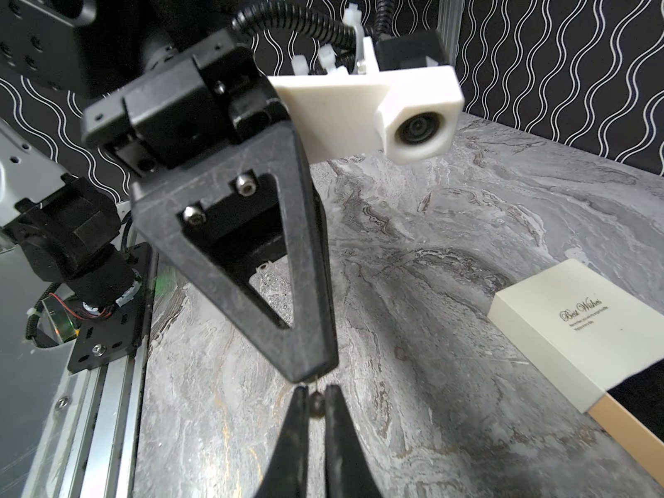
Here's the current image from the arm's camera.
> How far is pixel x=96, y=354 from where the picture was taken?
about 29.8 centimeters
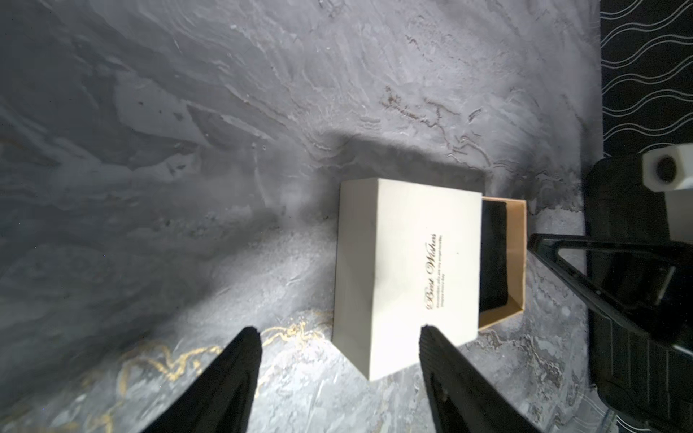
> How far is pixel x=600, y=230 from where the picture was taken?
about 36.5 centimeters
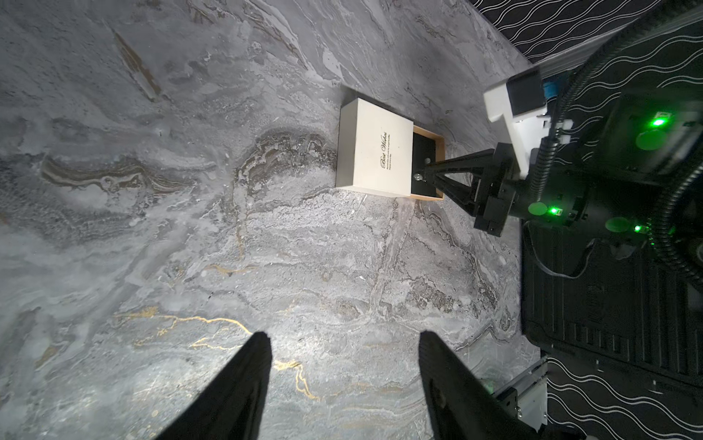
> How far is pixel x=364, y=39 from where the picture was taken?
about 32.4 centimeters
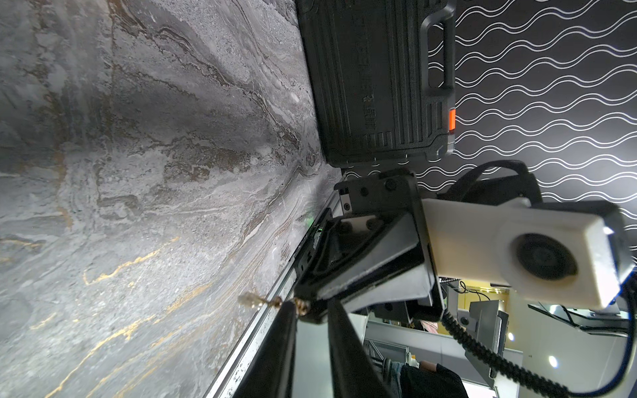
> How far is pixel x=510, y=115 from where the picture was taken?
about 50.9 centimeters
